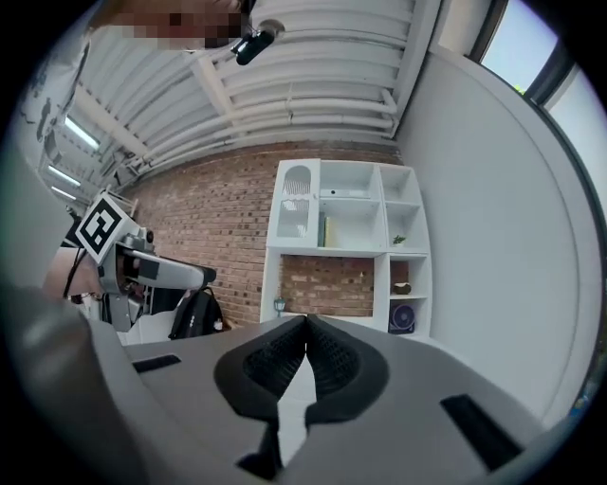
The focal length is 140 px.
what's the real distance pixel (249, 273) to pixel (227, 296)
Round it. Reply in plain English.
A string stretched from pixel (249, 273) to pixel (227, 296) would measure 0.3 m.
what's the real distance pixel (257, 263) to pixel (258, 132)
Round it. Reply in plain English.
A string stretched from pixel (257, 263) to pixel (258, 132) would measure 1.6 m.
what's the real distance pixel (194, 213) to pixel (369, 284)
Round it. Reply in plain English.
A string stretched from pixel (194, 213) to pixel (369, 284) would measure 2.0 m.
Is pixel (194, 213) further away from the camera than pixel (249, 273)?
yes
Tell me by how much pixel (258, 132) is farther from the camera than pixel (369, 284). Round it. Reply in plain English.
The depth of pixel (258, 132) exceeds that of pixel (369, 284) by 0.4 m.
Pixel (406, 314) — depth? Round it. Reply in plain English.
From the lens, pixel (406, 314) is about 0.7 m away.
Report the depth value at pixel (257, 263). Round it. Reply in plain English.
Seen from the camera, pixel (257, 263) lies at a depth of 1.2 m.
